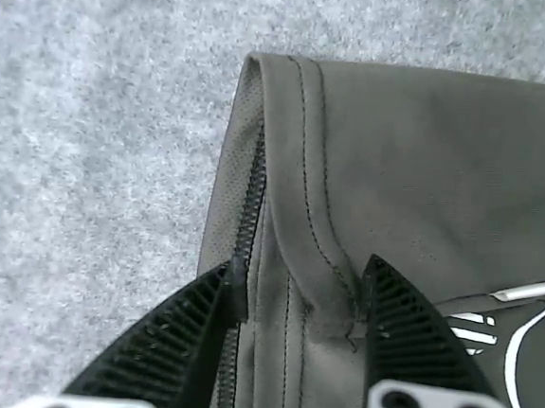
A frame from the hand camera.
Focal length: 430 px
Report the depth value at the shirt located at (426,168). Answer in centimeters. Around 13.8 centimeters.
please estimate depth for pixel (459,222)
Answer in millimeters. About 143 millimeters.
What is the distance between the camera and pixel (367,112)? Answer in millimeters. It's 133 millimeters away.
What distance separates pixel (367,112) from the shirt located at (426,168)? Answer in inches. Straight line: 1.0 inches.
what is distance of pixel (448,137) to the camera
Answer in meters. It's roughly 0.137 meters from the lens.
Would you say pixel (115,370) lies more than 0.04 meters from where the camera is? yes
